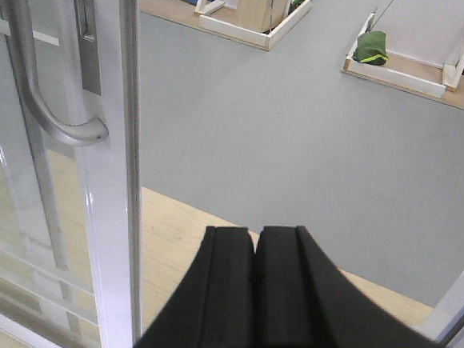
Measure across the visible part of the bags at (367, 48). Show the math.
Physical size ≈ 19.3 cm
Endpoints: (356, 48), (386, 48)
Size in the image = 386 − 356 = 30 px
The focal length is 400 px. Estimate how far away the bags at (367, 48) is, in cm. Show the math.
Distance = focal length × physical size ÷ size in the image = 400 × 19.3 ÷ 30 = 257.3 cm
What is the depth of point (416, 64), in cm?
289.6
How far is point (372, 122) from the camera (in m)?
2.158
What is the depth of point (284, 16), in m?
3.028
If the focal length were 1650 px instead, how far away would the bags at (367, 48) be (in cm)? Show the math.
Distance = focal length × physical size ÷ size in the image = 1650 × 19.3 ÷ 30 = 1061.5 cm
